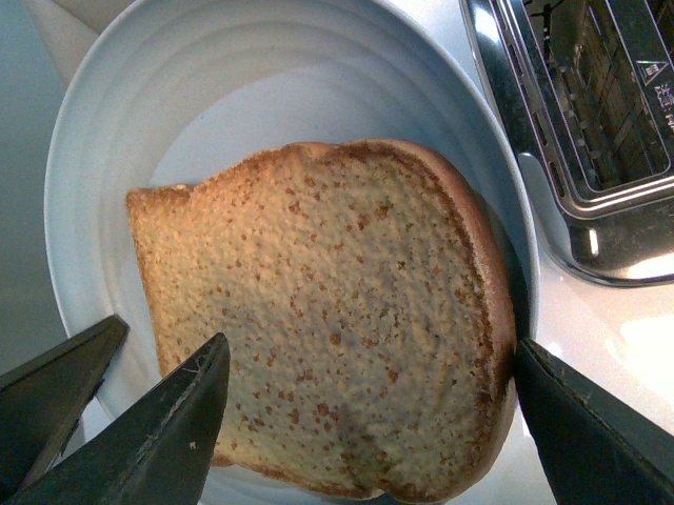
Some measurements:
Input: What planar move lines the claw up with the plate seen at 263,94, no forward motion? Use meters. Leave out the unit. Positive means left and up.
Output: +0.035, +0.045
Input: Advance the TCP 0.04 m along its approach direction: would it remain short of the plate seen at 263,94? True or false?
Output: True
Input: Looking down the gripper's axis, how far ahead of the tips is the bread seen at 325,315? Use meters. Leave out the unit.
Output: 0.023
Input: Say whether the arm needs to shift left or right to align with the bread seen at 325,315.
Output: left
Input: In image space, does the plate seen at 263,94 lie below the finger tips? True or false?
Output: False
